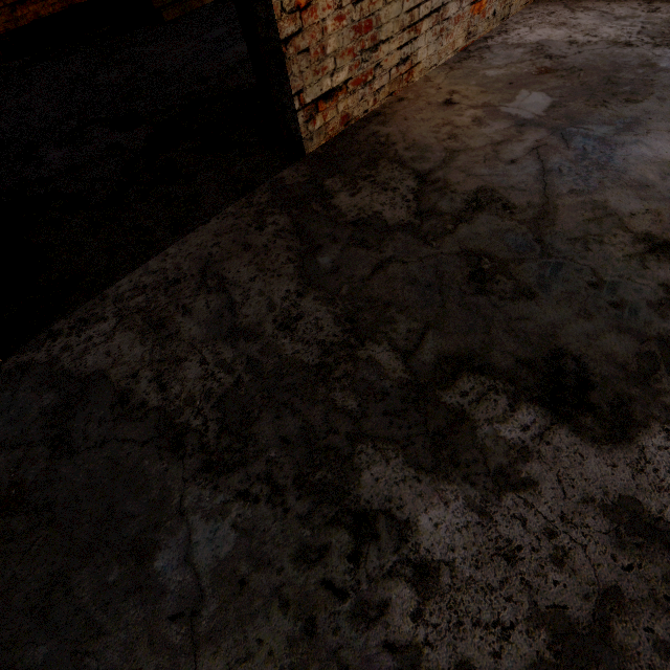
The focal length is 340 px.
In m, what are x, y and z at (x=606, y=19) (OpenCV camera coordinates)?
(2.53, -2.94, 3.12)

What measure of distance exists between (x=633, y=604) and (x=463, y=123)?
9.41ft

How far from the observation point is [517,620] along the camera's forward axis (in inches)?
40.4

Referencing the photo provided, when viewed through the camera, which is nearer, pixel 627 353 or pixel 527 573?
pixel 527 573

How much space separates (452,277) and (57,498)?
6.91ft

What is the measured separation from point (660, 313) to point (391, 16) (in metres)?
2.68

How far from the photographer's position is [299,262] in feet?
6.56

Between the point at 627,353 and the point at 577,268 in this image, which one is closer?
the point at 627,353

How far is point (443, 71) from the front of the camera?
3.04m

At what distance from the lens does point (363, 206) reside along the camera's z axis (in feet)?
7.18

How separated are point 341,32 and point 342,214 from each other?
1278 mm

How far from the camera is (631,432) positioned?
1.25m

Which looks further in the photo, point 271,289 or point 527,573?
point 271,289

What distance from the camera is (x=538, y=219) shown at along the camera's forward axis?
1.90 m

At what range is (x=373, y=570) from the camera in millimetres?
1147

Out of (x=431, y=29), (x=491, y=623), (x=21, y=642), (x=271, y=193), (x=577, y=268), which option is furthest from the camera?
(x=431, y=29)

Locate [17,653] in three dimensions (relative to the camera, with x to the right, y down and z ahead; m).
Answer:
(-1.11, 1.11, 1.17)

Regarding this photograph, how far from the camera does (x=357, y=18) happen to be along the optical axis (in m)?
2.31

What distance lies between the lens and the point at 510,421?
52.8 inches

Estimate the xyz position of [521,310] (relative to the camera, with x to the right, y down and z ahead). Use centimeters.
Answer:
(89, -12, 160)

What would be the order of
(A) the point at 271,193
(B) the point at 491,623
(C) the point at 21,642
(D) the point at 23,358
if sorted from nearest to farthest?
(B) the point at 491,623
(C) the point at 21,642
(D) the point at 23,358
(A) the point at 271,193

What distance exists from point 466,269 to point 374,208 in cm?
75

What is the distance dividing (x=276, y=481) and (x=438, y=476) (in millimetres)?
633
